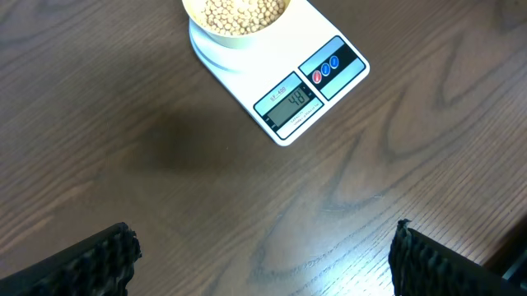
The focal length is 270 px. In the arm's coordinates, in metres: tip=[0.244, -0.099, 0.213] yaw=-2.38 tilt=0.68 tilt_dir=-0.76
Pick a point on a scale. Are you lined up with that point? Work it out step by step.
Scale: at (290, 75)
Where the gripper would land, going straight down: (271, 219)
Offset right in the picture ≈ 0.021 m
Offset up in the picture ≈ 0.168 m
Picture right, in the arm's axes = (cos(yaw), sin(yaw)) = (cos(-2.38), sin(-2.38)) = (-0.724, -0.690)
Picture up, in the arm's axes = (-sin(yaw), cos(yaw)) = (0.690, -0.724)
Move = offset right × picture right + offset up × picture up = 0.021 × (-0.724, -0.690) + 0.168 × (0.690, -0.724) = (0.101, -0.136) m
Target = tip + move = (0.244, -0.099) + (0.101, -0.136) = (0.345, -0.235) m
Distance to move = √(0.101² + (-0.136)²) = 0.169 m
Lined up (within 0.02 m)? 0.169 ≥ 0.02, so no
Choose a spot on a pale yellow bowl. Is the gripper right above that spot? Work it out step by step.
Pale yellow bowl: at (242, 41)
Where the gripper would land, going straight down: (271, 219)
Offset right in the picture ≈ -0.031 m
Offset up in the picture ≈ 0.182 m
Picture right, in the arm's axes = (cos(yaw), sin(yaw)) = (cos(-2.38), sin(-2.38)) = (-0.724, -0.690)
Picture up, in the arm's axes = (-sin(yaw), cos(yaw)) = (0.690, -0.724)
Move = offset right × picture right + offset up × picture up = -0.031 × (-0.724, -0.690) + 0.182 × (0.690, -0.724) = (0.148, -0.110) m
Target = tip + move = (0.244, -0.099) + (0.148, -0.110) = (0.392, -0.209) m
Distance to move = √(0.148² + (-0.110)²) = 0.184 m
Lined up (within 0.02 m)? 0.184 ≥ 0.02, so no
